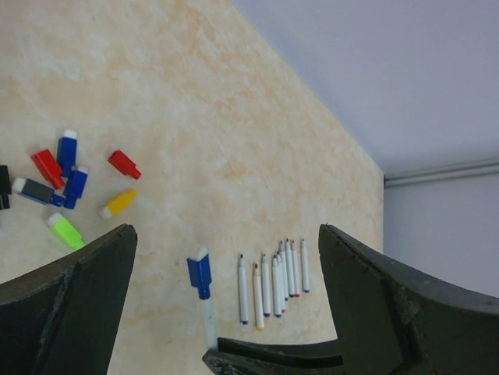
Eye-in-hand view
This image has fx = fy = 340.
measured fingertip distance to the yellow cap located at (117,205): 19.5 cm
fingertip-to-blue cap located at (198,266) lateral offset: 1.9 cm left
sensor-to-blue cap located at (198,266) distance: 23.5 cm
